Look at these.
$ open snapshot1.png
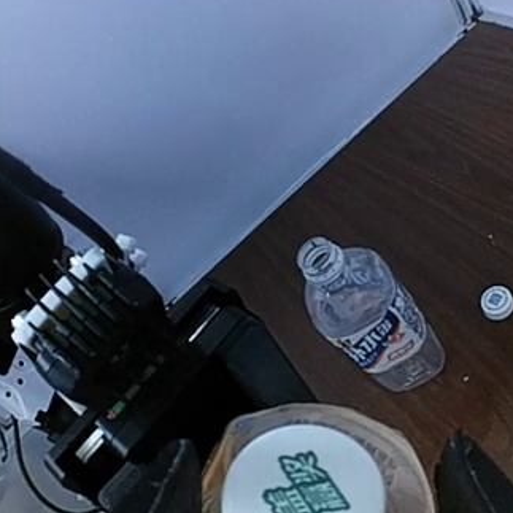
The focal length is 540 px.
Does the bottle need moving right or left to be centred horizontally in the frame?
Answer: left
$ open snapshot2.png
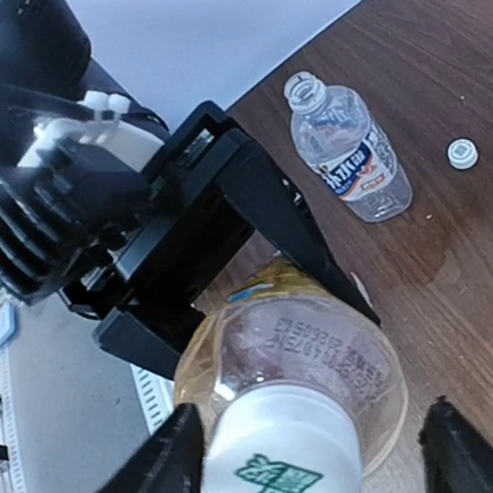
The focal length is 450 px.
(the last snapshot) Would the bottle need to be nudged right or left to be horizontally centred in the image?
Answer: left
